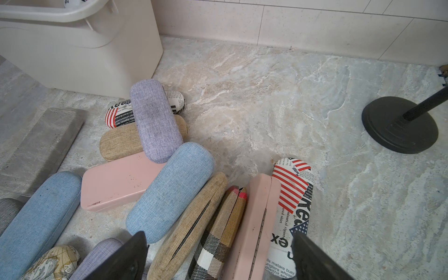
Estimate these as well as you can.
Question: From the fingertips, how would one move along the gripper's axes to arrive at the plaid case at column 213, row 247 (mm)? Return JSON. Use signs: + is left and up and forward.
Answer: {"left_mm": 5, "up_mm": -94, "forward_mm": 56}

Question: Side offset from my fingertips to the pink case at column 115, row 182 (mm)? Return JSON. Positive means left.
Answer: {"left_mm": 169}

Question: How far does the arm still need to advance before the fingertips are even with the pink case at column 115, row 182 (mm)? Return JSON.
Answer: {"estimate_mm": 146}

